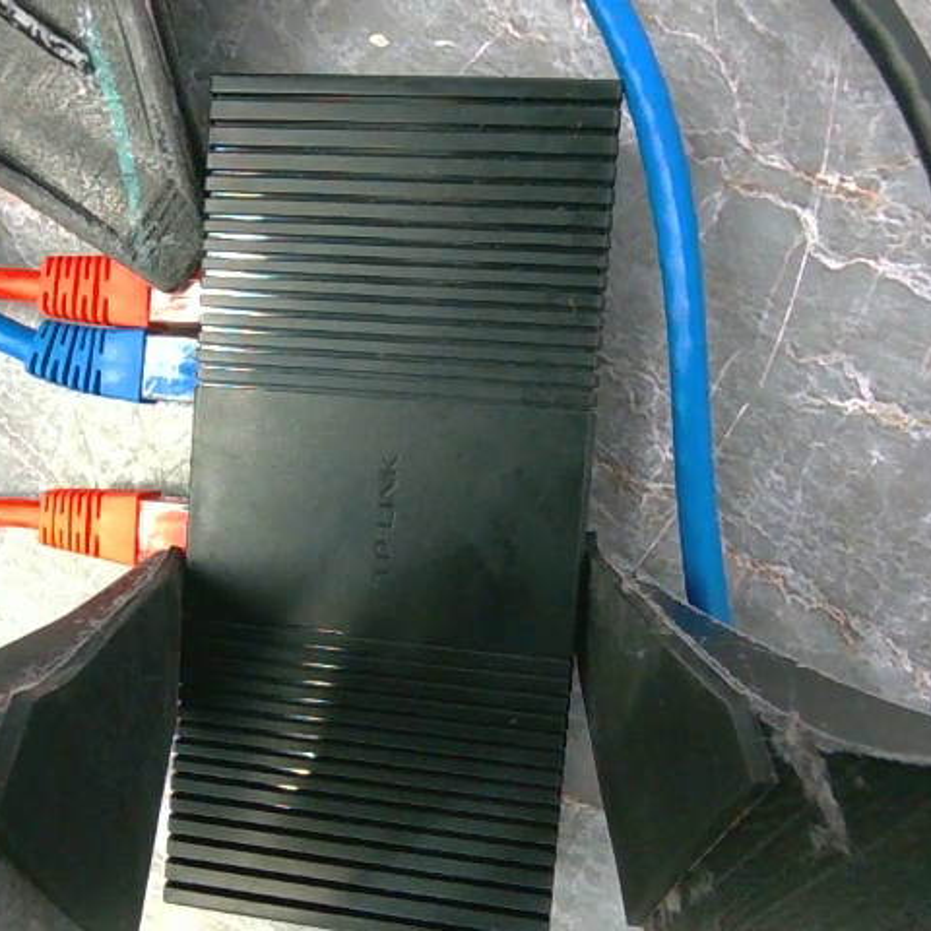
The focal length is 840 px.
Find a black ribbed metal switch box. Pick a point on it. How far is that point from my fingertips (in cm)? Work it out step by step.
Where the fingertips would meet: at (382, 563), depth: about 15.0 cm
Black ribbed metal switch box: at (410, 192), depth: about 12.9 cm
Ahead = object depth - fingertip depth = 12.9 - 15.0 = -2.1 cm
Right of the fingertips: about 0.4 cm
Down from the fingertips: about -5.9 cm
Total distance = sqrt(ahead^2 + right^2 + down^2) = sqrt((-2.1)^2 + 0.4^2 + (-5.9)^2) = 6.3 cm
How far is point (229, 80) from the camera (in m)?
0.13
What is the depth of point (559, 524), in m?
0.13
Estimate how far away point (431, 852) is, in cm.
13.7
